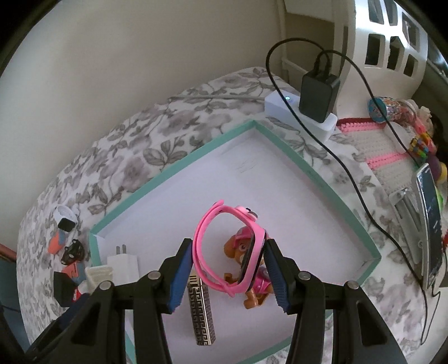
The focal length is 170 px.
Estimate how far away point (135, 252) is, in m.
0.19
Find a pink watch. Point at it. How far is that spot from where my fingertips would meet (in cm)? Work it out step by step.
Where the fingertips would meet: at (228, 244), depth ~ 12.9 cm
Pink watch: at (254, 254), depth ~ 10.8 cm
Ahead = object depth - fingertip depth = 10.8 - 12.9 = -2.1 cm
Right of the fingertips ~ 1.7 cm
Down from the fingertips ~ 0.1 cm
Total distance = sqrt(ahead**2 + right**2 + down**2) = sqrt((-2.1)**2 + 1.7**2 + 0.1**2) = 2.7 cm
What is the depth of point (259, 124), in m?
0.21
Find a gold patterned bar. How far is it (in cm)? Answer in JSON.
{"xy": [198, 289], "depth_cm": 14.3}
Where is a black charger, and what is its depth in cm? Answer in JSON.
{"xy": [319, 89], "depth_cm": 15.3}
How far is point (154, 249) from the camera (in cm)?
18.9
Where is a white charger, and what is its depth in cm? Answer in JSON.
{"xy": [125, 266], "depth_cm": 16.0}
